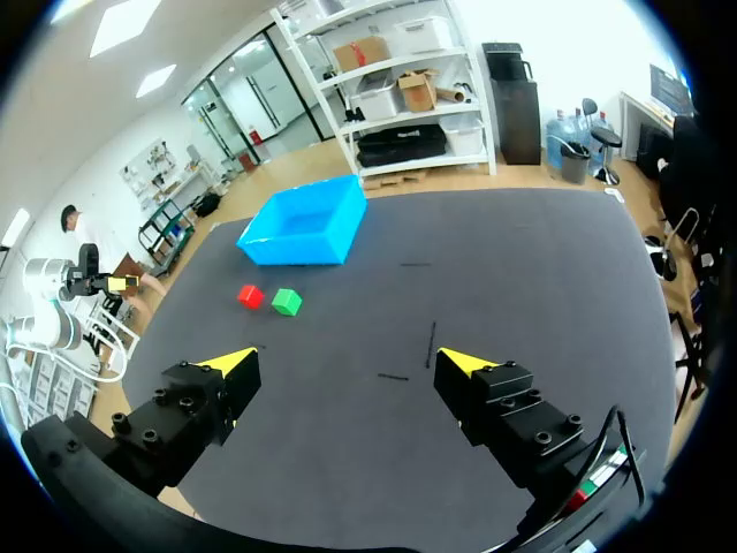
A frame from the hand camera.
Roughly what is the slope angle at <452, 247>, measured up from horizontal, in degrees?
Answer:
0 degrees
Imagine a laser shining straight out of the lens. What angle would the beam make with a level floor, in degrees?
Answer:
46 degrees
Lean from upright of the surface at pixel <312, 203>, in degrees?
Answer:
6 degrees
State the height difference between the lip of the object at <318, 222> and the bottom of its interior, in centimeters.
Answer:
7.2 centimetres
